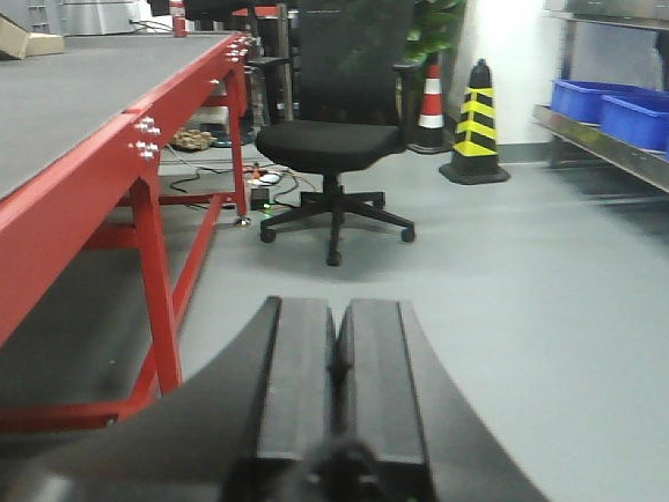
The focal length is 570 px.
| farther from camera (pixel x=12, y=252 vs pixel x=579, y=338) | pixel x=579, y=338 |
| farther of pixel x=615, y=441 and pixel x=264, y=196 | pixel x=264, y=196 |
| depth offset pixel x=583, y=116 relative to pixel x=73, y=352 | 0.95 meters |
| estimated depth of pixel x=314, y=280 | 2.02 meters |
